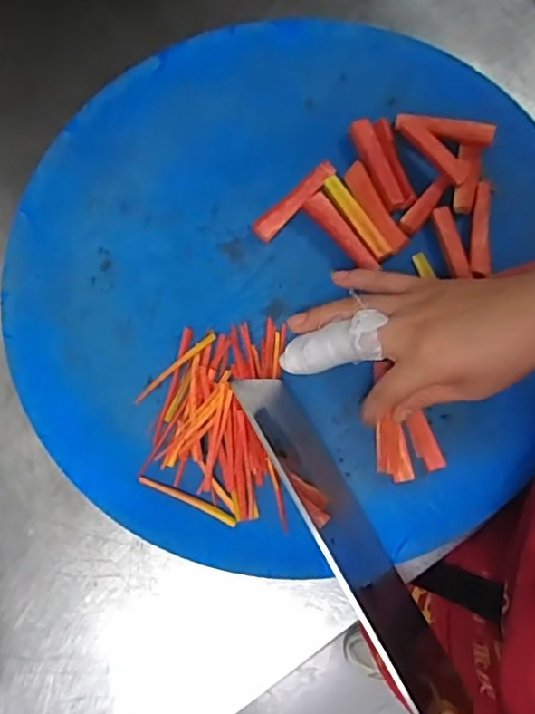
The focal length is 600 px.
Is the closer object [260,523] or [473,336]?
[473,336]

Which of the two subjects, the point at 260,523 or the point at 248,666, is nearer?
the point at 260,523

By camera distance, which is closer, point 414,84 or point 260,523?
point 260,523

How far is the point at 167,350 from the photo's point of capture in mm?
427

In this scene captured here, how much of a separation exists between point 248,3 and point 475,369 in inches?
17.68

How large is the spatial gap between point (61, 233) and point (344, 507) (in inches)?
11.23

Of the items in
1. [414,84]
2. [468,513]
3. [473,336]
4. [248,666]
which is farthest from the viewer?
[414,84]

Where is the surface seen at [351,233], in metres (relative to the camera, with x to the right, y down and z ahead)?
(0.059, -0.085, 0.425)

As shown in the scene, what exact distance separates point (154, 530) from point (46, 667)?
0.156 metres

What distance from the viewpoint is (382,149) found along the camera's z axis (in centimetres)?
44.5

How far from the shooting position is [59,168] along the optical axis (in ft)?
1.532

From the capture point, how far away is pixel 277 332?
0.420 meters

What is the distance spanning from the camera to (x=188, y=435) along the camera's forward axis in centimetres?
39.0

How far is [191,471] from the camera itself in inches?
15.76

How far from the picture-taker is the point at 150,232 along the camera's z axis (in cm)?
44.8

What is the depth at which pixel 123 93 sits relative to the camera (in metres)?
0.481

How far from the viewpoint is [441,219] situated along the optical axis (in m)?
0.432

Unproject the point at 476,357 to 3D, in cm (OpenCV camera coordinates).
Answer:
(11.4, 0.1, 32.9)

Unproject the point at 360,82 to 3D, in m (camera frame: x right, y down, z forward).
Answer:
(0.072, -0.211, 0.478)

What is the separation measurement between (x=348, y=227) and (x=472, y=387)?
0.484ft

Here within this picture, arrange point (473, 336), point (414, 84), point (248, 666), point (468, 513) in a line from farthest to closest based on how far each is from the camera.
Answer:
point (414, 84)
point (248, 666)
point (468, 513)
point (473, 336)

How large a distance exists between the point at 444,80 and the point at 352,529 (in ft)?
1.130

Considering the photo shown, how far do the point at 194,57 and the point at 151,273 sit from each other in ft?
0.582
